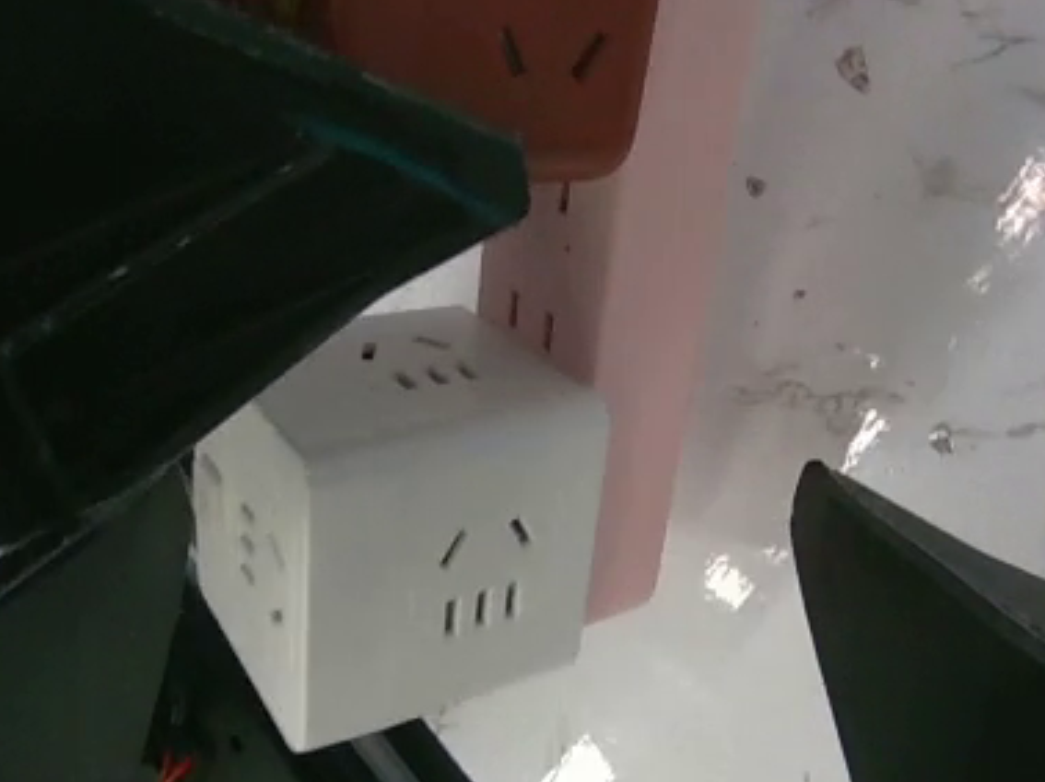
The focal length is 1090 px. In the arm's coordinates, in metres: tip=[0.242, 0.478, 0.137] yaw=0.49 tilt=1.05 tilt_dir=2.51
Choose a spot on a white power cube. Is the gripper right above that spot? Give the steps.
White power cube: pixel (399, 507)
Spot straight below the gripper: (813, 445)
Gap right in the image ~ -0.025 m
Gap up in the image ~ -0.004 m
Image right, in the arm's axes = (cos(yaw), sin(yaw)) = (cos(0.49), sin(0.49)) = (0.882, 0.471)
Image up, in the arm's axes = (-sin(yaw), cos(yaw)) = (-0.471, 0.882)
Move = gap right * image right + gap up * image up = -0.025 * (0.882, 0.471) + (-0.004) * (-0.471, 0.882) = (-0.020, -0.015) m
Goal = tip + move = (0.242, 0.478) + (-0.020, -0.015) = (0.222, 0.463) m
Distance to move = sqrt((-0.020)**2 + (-0.015)**2) = 0.025 m
Lined up (within 0.02 m)? 0.025 >= 0.02, so no
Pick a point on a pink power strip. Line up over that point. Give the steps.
Pink power strip: pixel (595, 280)
Spot straight below the gripper: (813, 445)
Gap right in the image ~ -0.008 m
Gap up in the image ~ 0.032 m
Image right, in the arm's axes = (cos(yaw), sin(yaw)) = (cos(0.49), sin(0.49)) = (0.882, 0.471)
Image up, in the arm's axes = (-sin(yaw), cos(yaw)) = (-0.471, 0.882)
Move = gap right * image right + gap up * image up = -0.008 * (0.882, 0.471) + 0.032 * (-0.471, 0.882) = (-0.022, 0.024) m
Goal = tip + move = (0.242, 0.478) + (-0.022, 0.024) = (0.220, 0.502) m
Distance to move = sqrt((-0.022)**2 + 0.024**2) = 0.033 m
Lined up already (within 0.02 m)? 0.033 >= 0.02, so no
